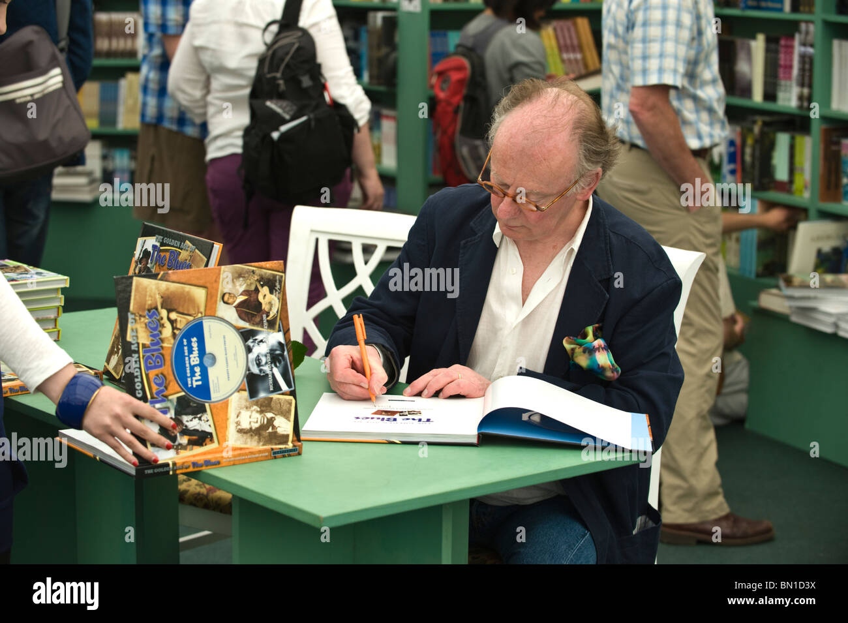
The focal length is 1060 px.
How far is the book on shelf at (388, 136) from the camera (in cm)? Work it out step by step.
Opposite edges: (388, 110), (388, 168)
True size ~ 28.0 cm
Apparent size = 168 - 110 = 58 px
Depth = focal length * true size / apparent size = 1060 * 28.0 / 58 = 511.7 cm
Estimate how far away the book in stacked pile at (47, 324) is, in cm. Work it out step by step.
Opposite edges: (34, 320), (58, 319)
True size ~ 5.0 cm
Apparent size = sqrt((58 - 34)**2 + (320 - 319)**2) = 24 px
Depth = focal length * true size / apparent size = 1060 * 5.0 / 24 = 220.8 cm
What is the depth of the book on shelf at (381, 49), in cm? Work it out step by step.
Opposite edges: (379, 11), (378, 85)
True size ~ 34.3 cm
Apparent size = sqrt((379 - 378)**2 + (85 - 11)**2) = 74 px
Depth = focal length * true size / apparent size = 1060 * 34.3 / 74 = 491.3 cm
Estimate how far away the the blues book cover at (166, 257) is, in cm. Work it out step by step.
Opposite edges: (164, 226), (120, 383)
True size ~ 30.0 cm
Apparent size = sqrt((164 - 120)**2 + (383 - 226)**2) = 163 px
Depth = focal length * true size / apparent size = 1060 * 30.0 / 163 = 195.1 cm
